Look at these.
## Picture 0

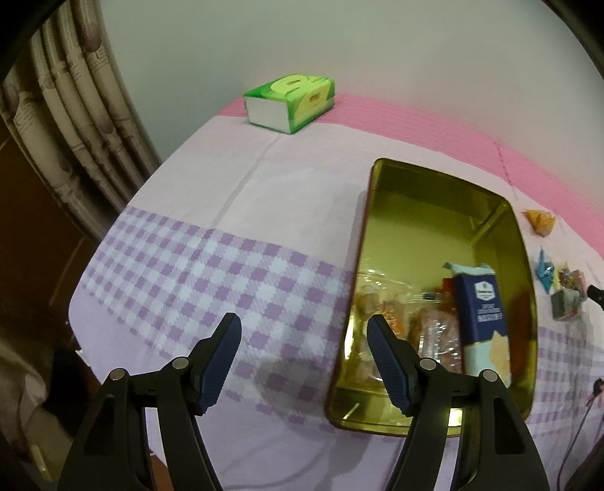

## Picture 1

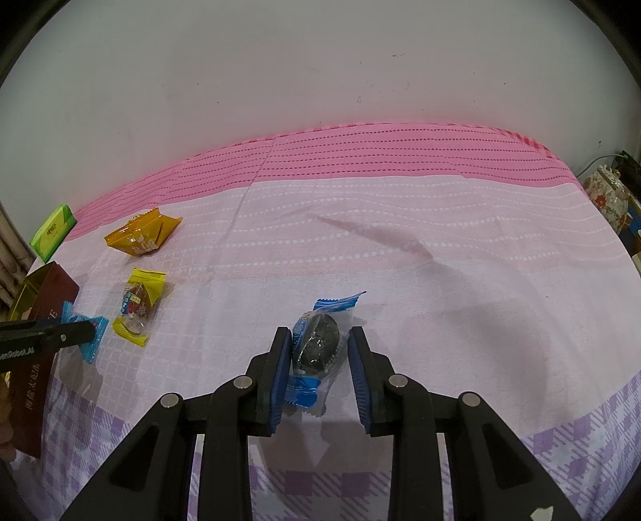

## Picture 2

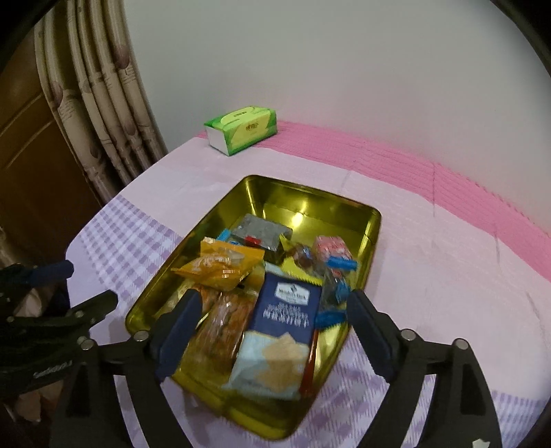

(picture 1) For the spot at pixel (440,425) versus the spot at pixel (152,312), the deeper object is the spot at pixel (152,312).
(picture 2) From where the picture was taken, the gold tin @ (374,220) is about 21.1 cm away.
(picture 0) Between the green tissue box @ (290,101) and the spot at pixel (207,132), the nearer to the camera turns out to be the green tissue box @ (290,101).
